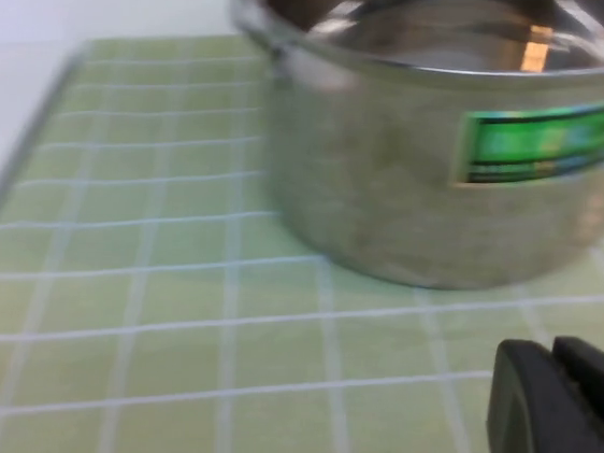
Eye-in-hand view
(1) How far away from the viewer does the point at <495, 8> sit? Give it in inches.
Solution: 17.3 inches
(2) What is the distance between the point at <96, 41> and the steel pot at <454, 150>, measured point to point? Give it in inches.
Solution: 16.0 inches
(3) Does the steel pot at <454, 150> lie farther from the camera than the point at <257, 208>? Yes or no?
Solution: no
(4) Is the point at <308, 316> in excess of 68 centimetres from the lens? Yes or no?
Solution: no
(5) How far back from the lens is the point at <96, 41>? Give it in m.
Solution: 0.564 metres
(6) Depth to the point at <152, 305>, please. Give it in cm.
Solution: 32.2 centimetres
